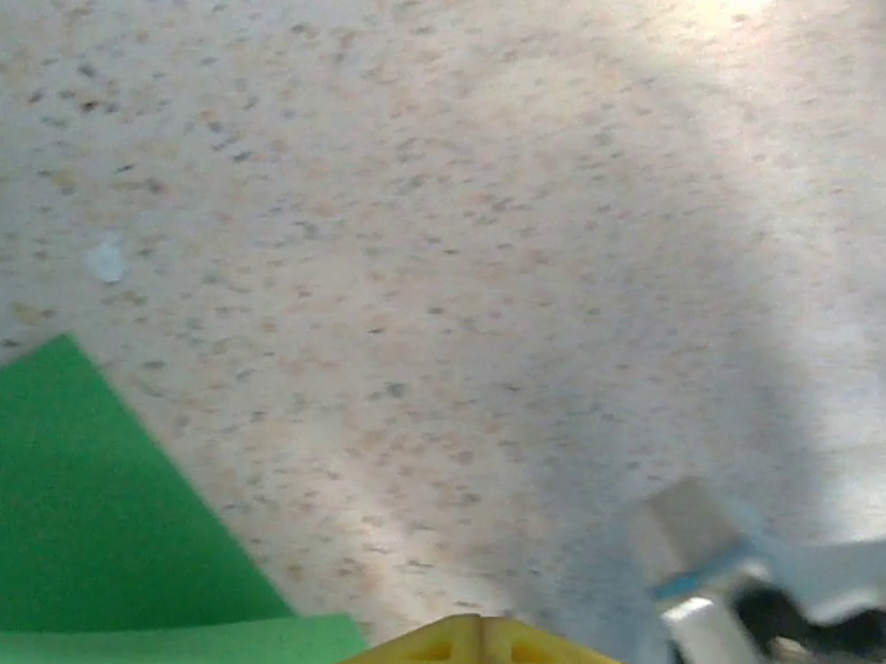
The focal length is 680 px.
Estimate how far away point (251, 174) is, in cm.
15.9
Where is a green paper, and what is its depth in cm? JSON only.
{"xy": [56, 524], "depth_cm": 13.1}
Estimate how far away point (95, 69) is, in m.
0.140
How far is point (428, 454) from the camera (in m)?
0.185
